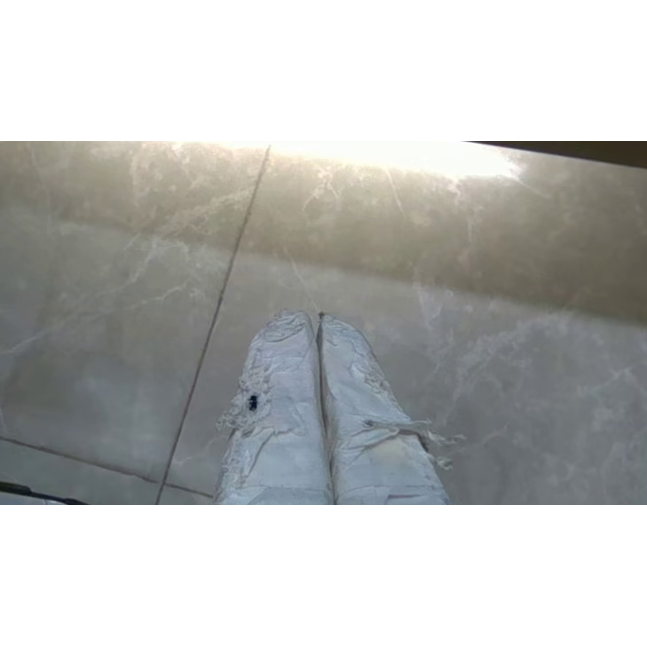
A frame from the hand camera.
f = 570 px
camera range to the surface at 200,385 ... 0.712 m
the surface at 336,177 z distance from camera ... 0.832 m
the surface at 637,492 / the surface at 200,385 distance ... 0.518 m
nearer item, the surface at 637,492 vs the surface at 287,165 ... The surface at 637,492
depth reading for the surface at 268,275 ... 0.773 m
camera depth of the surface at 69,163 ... 0.848 m
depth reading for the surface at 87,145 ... 0.861 m
